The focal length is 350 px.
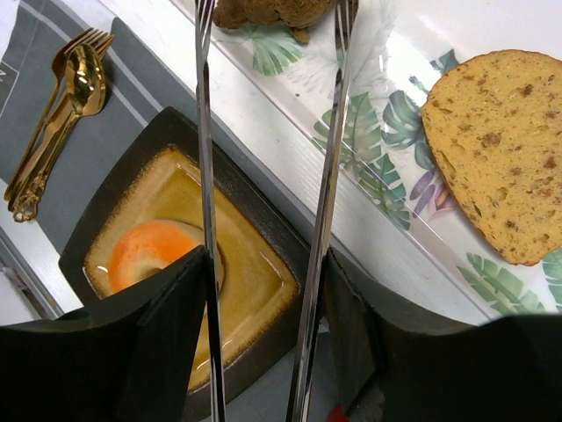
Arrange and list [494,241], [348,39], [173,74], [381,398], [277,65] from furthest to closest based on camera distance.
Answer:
[173,74] > [277,65] > [348,39] > [494,241] > [381,398]

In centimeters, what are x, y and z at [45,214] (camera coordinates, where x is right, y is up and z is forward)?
(-24.3, 0.1, 35.1)

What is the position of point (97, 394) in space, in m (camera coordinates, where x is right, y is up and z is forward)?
(-0.034, -0.033, 0.063)

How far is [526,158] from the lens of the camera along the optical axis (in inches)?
7.05

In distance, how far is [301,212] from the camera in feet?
0.805

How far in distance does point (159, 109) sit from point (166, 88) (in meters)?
0.018

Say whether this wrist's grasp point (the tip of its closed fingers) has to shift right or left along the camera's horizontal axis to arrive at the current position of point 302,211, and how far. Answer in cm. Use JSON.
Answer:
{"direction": "right", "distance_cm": 2.1}

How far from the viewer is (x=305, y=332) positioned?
0.784 ft

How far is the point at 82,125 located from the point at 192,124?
0.444 ft

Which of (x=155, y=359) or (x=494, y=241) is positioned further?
(x=494, y=241)

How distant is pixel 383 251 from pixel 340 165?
0.220 feet

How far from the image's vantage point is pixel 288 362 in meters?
0.271

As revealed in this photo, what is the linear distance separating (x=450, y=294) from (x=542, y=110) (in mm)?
118

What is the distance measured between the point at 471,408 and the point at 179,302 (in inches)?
3.25

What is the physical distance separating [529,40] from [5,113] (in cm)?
45.2

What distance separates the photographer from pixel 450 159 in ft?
0.628

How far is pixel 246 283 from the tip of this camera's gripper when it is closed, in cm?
12.8

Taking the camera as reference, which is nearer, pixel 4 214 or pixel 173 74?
pixel 173 74

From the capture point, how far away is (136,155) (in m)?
0.275

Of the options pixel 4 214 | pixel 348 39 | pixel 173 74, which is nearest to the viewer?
pixel 348 39

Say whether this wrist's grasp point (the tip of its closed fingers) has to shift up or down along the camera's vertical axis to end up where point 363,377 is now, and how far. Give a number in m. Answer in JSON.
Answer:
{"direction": "down", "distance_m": 0.022}

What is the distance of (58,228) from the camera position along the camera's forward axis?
343 mm

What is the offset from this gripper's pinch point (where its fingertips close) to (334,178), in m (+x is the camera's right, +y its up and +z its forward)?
(0.043, 0.043, 0.091)

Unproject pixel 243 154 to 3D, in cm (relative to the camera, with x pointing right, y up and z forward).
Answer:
(-2.8, 4.6, 25.6)

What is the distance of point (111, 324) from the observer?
0.219 ft

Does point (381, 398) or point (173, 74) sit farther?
point (173, 74)

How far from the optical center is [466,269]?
0.713 feet
